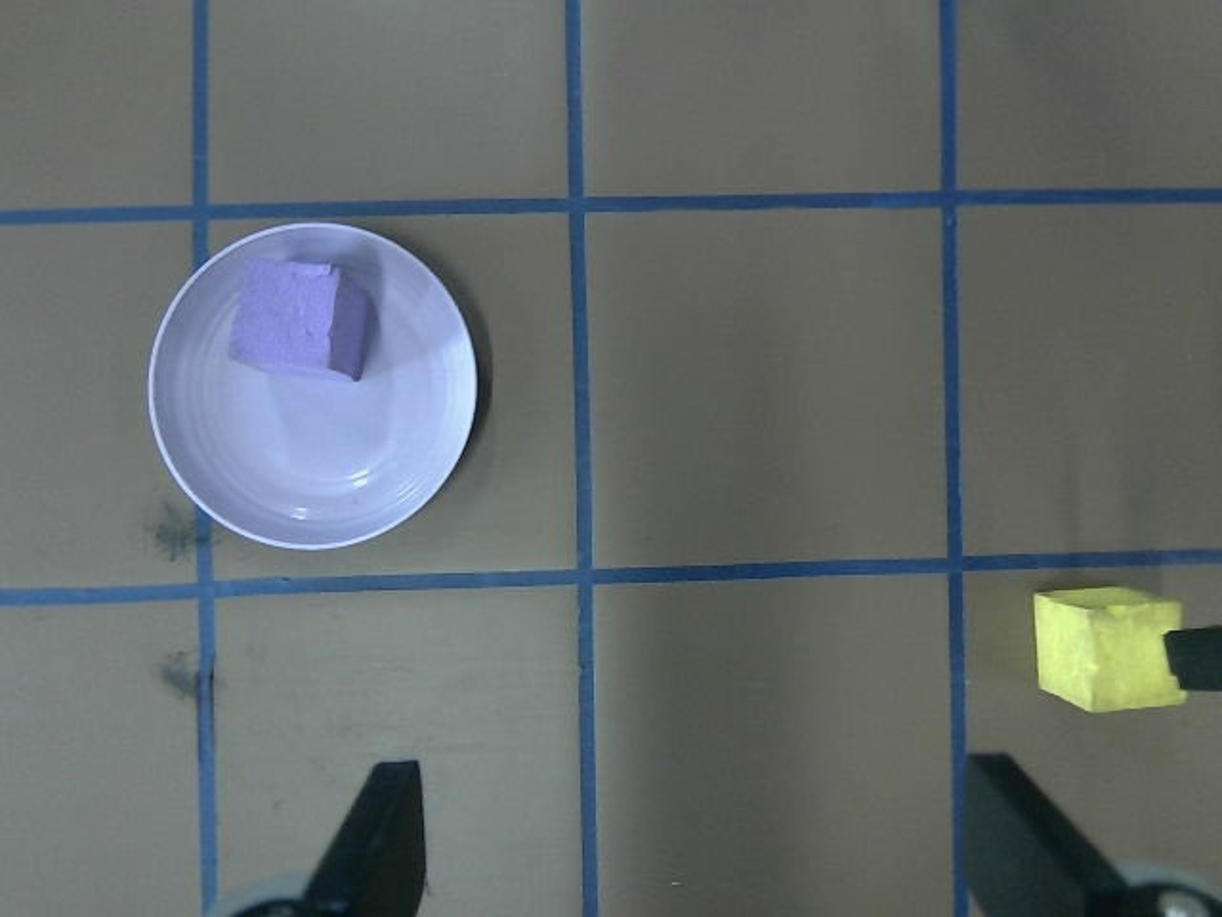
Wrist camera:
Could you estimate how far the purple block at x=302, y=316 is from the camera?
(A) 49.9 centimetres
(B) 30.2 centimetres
A
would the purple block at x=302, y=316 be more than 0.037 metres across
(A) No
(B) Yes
B
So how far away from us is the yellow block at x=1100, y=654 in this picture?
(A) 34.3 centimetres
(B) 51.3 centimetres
B
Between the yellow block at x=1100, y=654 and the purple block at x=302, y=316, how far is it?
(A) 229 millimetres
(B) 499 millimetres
B
